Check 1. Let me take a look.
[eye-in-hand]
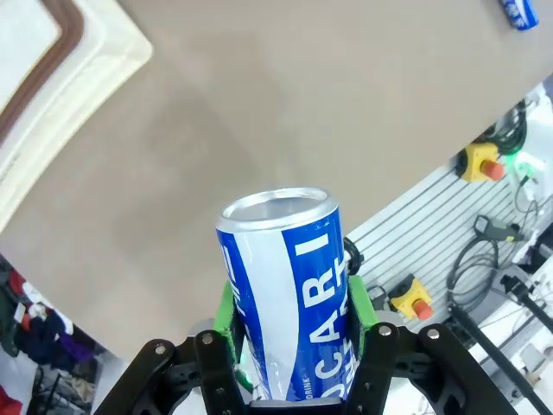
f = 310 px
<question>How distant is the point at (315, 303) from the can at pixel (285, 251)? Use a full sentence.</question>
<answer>The distance from the can at pixel (285, 251) to the point at (315, 303) is 2.4 cm.</answer>
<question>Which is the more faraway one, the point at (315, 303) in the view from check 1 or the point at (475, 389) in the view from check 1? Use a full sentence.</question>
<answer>Of the two, the point at (315, 303) in the view from check 1 and the point at (475, 389) in the view from check 1, the farther is the point at (315, 303) in the view from check 1.</answer>
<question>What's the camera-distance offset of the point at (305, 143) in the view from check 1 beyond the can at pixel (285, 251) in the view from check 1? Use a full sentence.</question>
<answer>The extra depth of the point at (305, 143) in the view from check 1 over the can at pixel (285, 251) in the view from check 1 is 28.9 cm.</answer>
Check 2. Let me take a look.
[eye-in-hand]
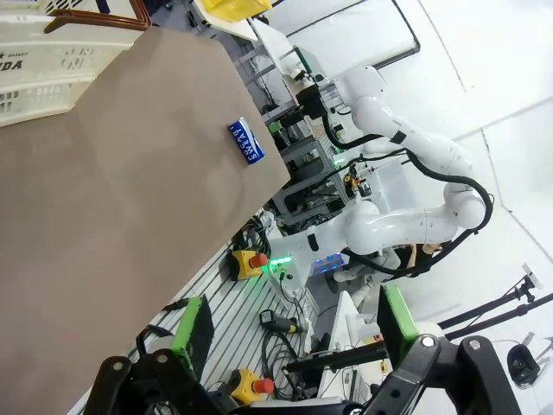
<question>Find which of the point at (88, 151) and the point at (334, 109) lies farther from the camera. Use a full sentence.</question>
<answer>As for the point at (88, 151) and the point at (334, 109), the farther away is the point at (334, 109).</answer>
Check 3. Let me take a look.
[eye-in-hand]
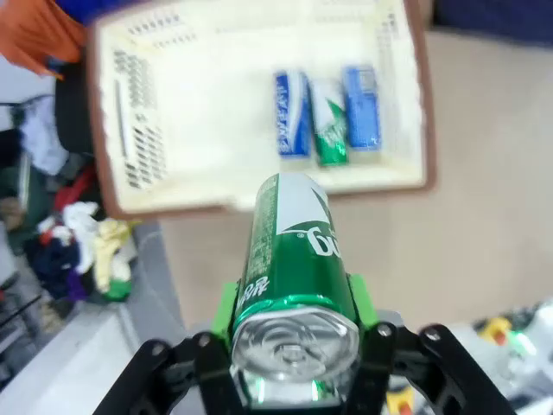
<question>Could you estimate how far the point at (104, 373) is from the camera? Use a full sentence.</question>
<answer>The point at (104, 373) has a depth from the camera of 134.5 cm.</answer>
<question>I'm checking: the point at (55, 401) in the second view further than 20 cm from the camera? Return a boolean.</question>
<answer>true</answer>
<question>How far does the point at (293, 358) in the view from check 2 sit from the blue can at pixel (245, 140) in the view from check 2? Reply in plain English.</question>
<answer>Straight-line distance, the blue can at pixel (245, 140) in the view from check 2 to the point at (293, 358) in the view from check 2: 71.1 cm.</answer>
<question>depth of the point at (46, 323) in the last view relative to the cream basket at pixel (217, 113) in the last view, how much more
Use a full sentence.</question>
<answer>The front-to-back separation from the cream basket at pixel (217, 113) in the last view back to the point at (46, 323) in the last view is 109.1 cm.</answer>
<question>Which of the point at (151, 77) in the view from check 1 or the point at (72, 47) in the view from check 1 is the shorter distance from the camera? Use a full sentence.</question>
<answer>The nearer to the camera, of the point at (151, 77) in the view from check 1 and the point at (72, 47) in the view from check 1, is the point at (72, 47) in the view from check 1.</answer>
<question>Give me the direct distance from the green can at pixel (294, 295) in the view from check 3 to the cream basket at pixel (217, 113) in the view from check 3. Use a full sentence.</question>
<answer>The actual distance between the green can at pixel (294, 295) in the view from check 3 and the cream basket at pixel (217, 113) in the view from check 3 is close to 45.4 cm.</answer>
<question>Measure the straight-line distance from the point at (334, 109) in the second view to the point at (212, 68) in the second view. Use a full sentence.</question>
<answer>distance from the point at (334, 109) in the second view to the point at (212, 68) in the second view is roughly 40.9 cm</answer>
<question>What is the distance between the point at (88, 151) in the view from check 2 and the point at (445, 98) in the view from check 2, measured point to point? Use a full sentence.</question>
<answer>In the real scene, the point at (88, 151) in the view from check 2 and the point at (445, 98) in the view from check 2 are separated by 444.5 cm, point to point.</answer>
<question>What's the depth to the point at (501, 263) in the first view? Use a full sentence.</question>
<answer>The point at (501, 263) in the first view has a depth from the camera of 74.1 cm.</answer>
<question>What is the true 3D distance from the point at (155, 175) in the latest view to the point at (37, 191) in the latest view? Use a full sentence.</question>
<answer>The point at (37, 191) in the latest view lies at a distance from the point at (155, 175) in the latest view of about 121.8 cm.</answer>
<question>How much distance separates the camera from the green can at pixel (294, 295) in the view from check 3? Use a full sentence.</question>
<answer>Relative to the camera, the green can at pixel (294, 295) in the view from check 3 sits at a depth of 10.9 cm.</answer>
